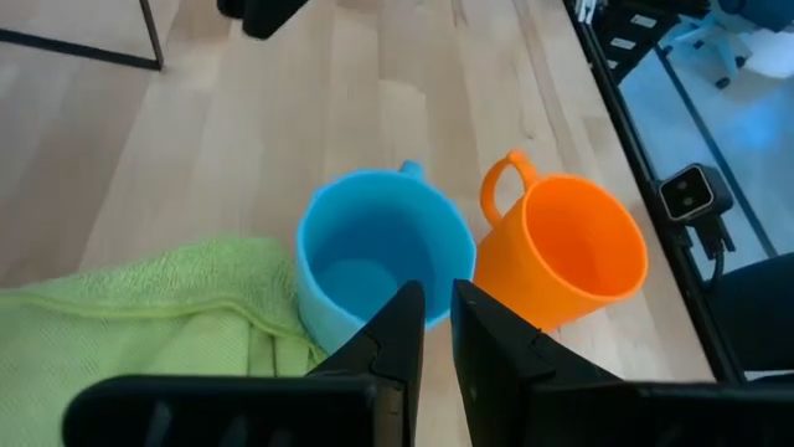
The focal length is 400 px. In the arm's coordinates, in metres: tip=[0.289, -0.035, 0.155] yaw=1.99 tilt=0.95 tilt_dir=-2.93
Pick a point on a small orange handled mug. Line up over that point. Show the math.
Small orange handled mug: pixel (561, 250)
Where the gripper would land: (346, 400)
Gap right in the picture ≈ 0.148 m
Gap up in the picture ≈ 0.103 m
Picture right, in the arm's axes = (cos(yaw), sin(yaw)) = (cos(1.99), sin(1.99)) = (-0.407, 0.913)
Picture up, in the arm's axes = (-sin(yaw), cos(yaw)) = (-0.913, -0.407)
Move = gap right × picture right + gap up × picture up = 0.148 × (-0.407, 0.913) + 0.103 × (-0.913, -0.407) = (-0.154, 0.093) m
New position = tip + move = (0.289, -0.035) + (-0.154, 0.093) = (0.135, 0.058) m
Distance to move = √((-0.154)² + 0.093²) = 0.180 m
Lined up already (within 0.02 m)? 0.180 ≥ 0.02, so no
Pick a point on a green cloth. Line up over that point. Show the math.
Green cloth: pixel (189, 312)
Where the gripper would land: (346, 400)
Gap right in the picture ≈ -0.094 m
Gap up in the picture ≈ 0.037 m
Picture right, in the arm's axes = (cos(yaw), sin(yaw)) = (cos(1.99), sin(1.99)) = (-0.407, 0.913)
Picture up, in the arm's axes = (-sin(yaw), cos(yaw)) = (-0.913, -0.407)
Move = gap right × picture right + gap up × picture up = -0.094 × (-0.407, 0.913) + 0.037 × (-0.913, -0.407) = (0.004, -0.101) m
New position = tip + move = (0.289, -0.035) + (0.004, -0.101) = (0.293, -0.136) m
Distance to move = √(0.004² + (-0.101)²) = 0.101 m
Lined up already (within 0.02 m)? 0.101 ≥ 0.02, so no
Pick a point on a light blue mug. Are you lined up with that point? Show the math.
Light blue mug: pixel (385, 236)
Where the gripper would land: (346, 400)
Gap right in the picture ≈ 0.013 m
Gap up in the picture ≈ 0.093 m
Picture right, in the arm's axes = (cos(yaw), sin(yaw)) = (cos(1.99), sin(1.99)) = (-0.407, 0.913)
Picture up, in the arm's axes = (-sin(yaw), cos(yaw)) = (-0.913, -0.407)
Move = gap right × picture right + gap up × picture up = 0.013 × (-0.407, 0.913) + 0.093 × (-0.913, -0.407) = (-0.090, -0.026) m
New position = tip + move = (0.289, -0.035) + (-0.090, -0.026) = (0.199, -0.061) m
Distance to move = √((-0.090)² + (-0.026)²) = 0.094 m
Lined up (within 0.02 m)? 0.094 ≥ 0.02, so no
